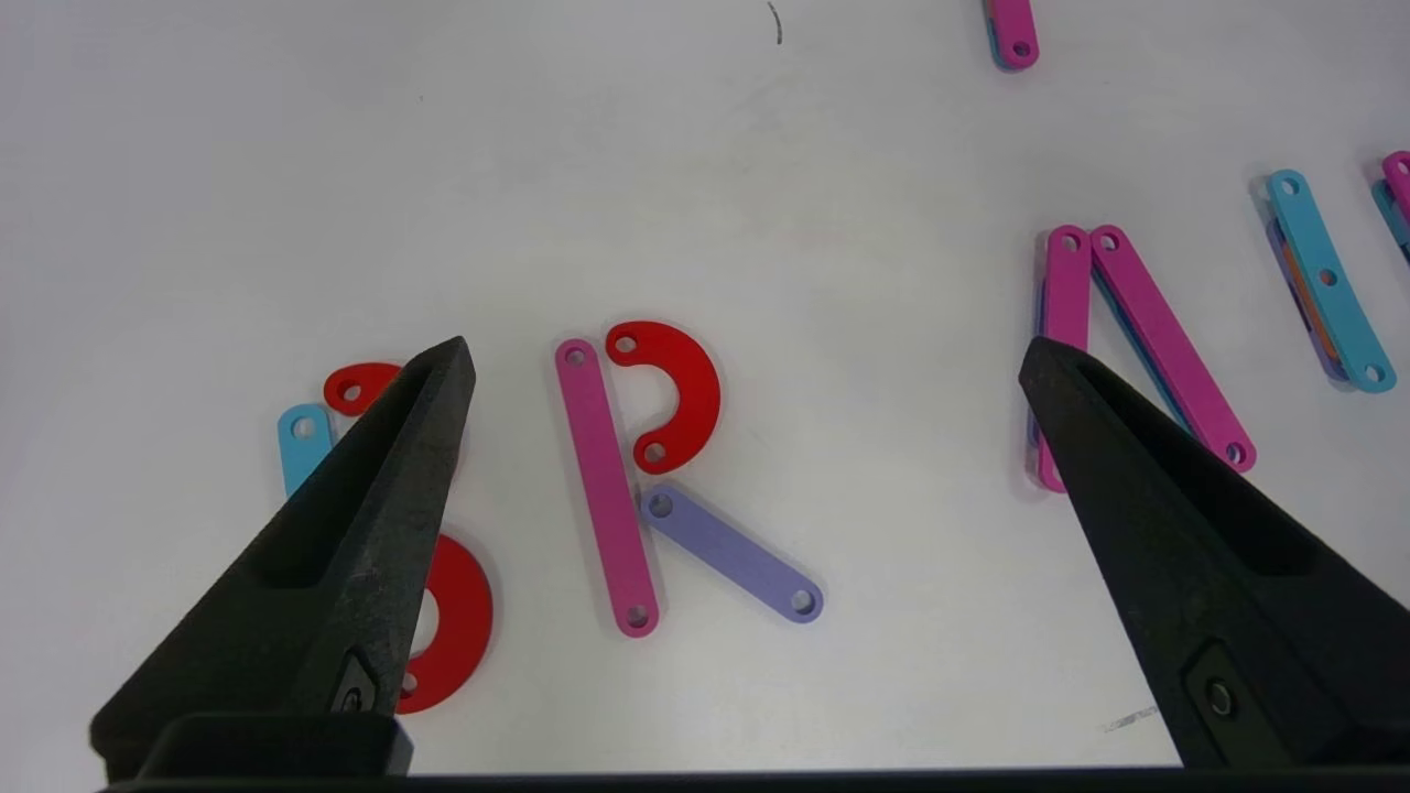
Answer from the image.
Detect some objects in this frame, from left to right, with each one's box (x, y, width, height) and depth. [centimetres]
1. light blue plastic strip: [278, 403, 56, 94]; 29.6 cm
2. red curved plastic piece: [324, 362, 77, 55]; 30.6 cm
3. red curved plastic piece: [397, 534, 95, 181]; 28.5 cm
4. magenta plastic strip: [555, 339, 104, 299]; 29.9 cm
5. red curved plastic piece: [606, 322, 114, 153]; 30.8 cm
6. purple plastic strip: [640, 485, 183, 138]; 30.4 cm
7. magenta plastic strip: [1037, 226, 56, 266]; 33.5 cm
8. magenta plastic strip: [1089, 226, 167, 246]; 32.4 cm
9. light blue plastic strip: [1267, 170, 130, 223]; 33.5 cm
10. light blue plastic strip: [1371, 180, 39, 80]; 37.0 cm

